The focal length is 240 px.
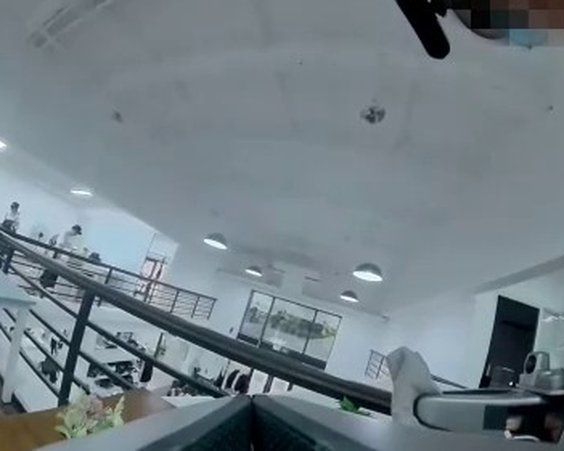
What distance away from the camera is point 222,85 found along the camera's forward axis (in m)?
2.854

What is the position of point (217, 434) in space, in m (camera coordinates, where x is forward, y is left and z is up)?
(0.063, 0.021, -0.072)

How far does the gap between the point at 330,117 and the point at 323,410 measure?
3.304m

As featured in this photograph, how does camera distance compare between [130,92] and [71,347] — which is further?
[130,92]

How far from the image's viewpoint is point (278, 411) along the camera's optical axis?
0.078 metres

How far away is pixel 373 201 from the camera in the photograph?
3998 millimetres

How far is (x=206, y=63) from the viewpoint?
2571 millimetres

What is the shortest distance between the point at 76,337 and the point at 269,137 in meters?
3.312

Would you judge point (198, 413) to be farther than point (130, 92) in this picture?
No

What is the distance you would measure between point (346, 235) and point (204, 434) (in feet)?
16.180

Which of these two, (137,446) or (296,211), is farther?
(296,211)

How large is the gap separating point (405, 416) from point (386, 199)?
408.7 centimetres

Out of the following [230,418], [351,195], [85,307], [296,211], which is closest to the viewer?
[230,418]

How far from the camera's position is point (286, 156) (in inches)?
147.80

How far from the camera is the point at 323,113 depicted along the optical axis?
297.1 centimetres

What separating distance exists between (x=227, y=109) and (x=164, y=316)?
3015 mm

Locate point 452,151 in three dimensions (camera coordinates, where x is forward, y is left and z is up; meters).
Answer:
(2.839, -2.134, 0.996)

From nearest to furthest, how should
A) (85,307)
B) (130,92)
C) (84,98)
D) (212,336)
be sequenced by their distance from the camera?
(212,336), (85,307), (84,98), (130,92)

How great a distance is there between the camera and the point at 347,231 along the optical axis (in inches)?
186.87

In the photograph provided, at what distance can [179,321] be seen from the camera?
0.894 meters

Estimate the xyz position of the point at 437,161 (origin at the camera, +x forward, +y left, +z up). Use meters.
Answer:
(3.043, -2.048, 0.906)

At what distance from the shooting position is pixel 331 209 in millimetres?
4445

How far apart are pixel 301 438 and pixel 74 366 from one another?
1.596 metres
